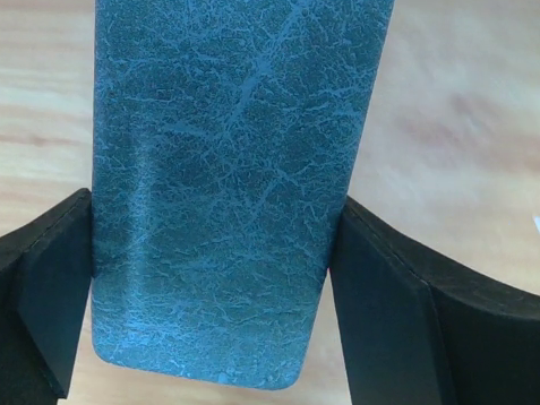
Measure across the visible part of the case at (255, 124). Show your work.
Real size ~ 6.3 cm
Opposite edges: (94, 120), (362, 127)
Size in the image = sqrt((362 - 94)**2 + (127 - 120)**2) = 268 px
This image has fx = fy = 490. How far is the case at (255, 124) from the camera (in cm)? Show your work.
Depth = focal length * real size / size in the image = 490 * 6.3 / 268 = 11.5 cm
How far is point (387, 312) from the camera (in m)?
0.099
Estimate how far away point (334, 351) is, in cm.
20.9
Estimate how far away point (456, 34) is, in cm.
15.9
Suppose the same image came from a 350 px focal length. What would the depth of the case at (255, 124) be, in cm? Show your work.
Depth = focal length * real size / size in the image = 350 * 6.3 / 268 = 8.2 cm
